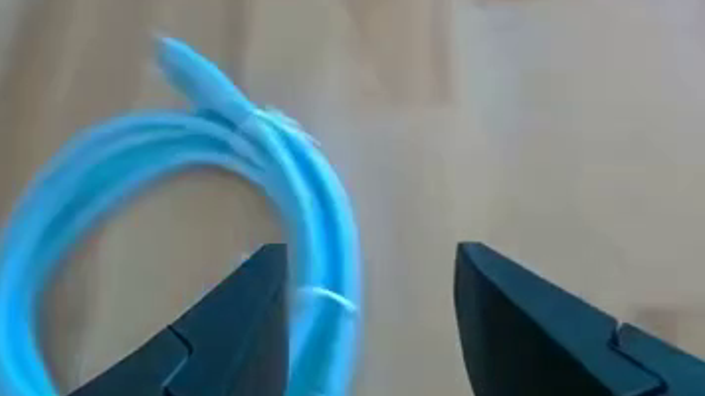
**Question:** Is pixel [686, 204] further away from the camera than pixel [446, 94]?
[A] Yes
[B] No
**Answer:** B

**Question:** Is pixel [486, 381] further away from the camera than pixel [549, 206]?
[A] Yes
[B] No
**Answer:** B

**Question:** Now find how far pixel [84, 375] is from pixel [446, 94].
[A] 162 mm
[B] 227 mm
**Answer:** A

